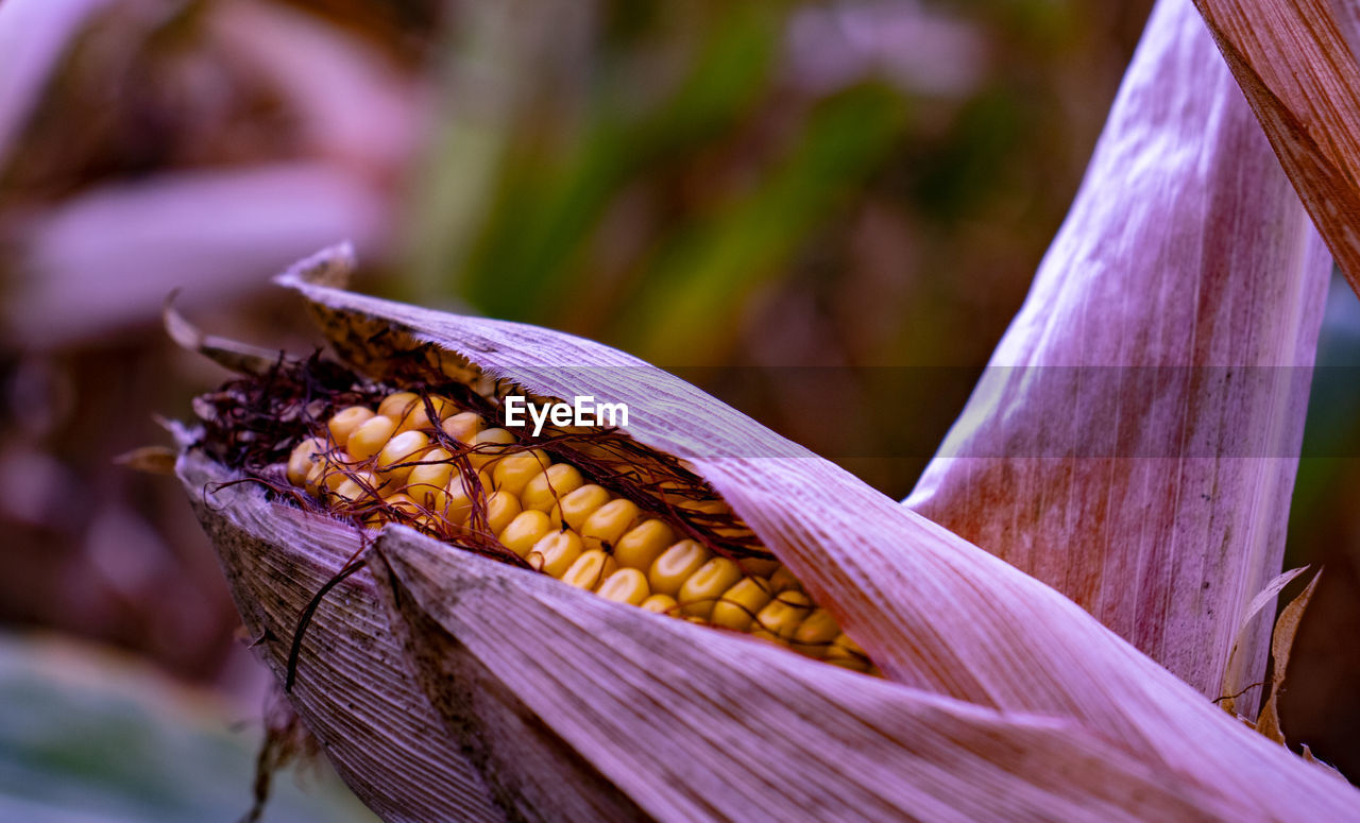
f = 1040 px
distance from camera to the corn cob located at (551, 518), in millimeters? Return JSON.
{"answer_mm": 173}
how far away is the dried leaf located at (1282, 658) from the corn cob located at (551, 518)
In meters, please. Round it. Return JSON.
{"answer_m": 0.12}
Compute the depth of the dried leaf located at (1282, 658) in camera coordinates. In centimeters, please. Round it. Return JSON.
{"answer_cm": 17}
